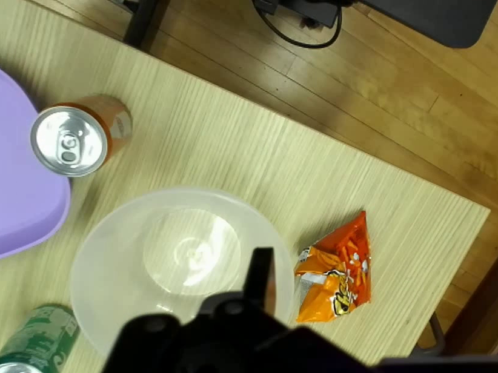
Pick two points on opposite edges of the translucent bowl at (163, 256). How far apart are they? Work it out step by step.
Actual size ≈ 19.2 cm
Edges: (70, 284), (285, 244)
Apparent size = sqrt((285 - 70)^2 + (284 - 244)^2) = 219 px
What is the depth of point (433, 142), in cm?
128.8
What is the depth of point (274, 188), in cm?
48.6
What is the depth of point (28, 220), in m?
0.443
